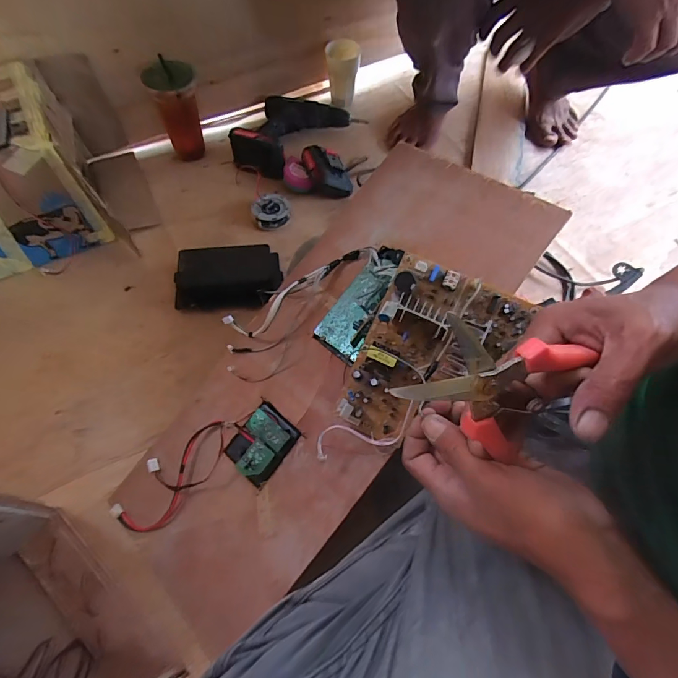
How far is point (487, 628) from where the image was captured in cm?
30.1

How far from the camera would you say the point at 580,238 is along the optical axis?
0.733 meters

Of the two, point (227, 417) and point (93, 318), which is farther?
point (93, 318)

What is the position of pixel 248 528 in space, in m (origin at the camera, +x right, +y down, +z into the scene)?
(-0.100, 0.211, 0.445)

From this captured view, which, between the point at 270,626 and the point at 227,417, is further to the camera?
the point at 227,417

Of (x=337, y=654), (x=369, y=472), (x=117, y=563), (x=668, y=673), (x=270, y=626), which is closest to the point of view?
(x=668, y=673)

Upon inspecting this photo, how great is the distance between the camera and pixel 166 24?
0.680 meters

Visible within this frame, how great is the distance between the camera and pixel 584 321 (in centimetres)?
25.2

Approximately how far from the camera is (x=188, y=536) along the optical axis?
0.465m

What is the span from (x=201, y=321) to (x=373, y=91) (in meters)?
0.655

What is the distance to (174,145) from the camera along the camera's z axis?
78.8 centimetres

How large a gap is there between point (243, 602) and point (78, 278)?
57.1 cm

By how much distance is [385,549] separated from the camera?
37.4cm

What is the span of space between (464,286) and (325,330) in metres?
0.169

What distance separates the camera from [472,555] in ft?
1.098

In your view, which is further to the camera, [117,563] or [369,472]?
[117,563]

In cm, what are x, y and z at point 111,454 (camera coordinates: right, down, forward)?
(-30.9, 15.8, 54.4)

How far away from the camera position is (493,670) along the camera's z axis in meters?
0.286

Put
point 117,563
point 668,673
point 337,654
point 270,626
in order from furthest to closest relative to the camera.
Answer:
point 117,563 → point 270,626 → point 337,654 → point 668,673

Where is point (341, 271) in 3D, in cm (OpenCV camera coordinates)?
(0.3, -8.6, 51.3)

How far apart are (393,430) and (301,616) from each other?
18.1 centimetres

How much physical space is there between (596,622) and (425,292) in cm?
29.5

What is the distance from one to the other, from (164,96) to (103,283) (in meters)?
0.335
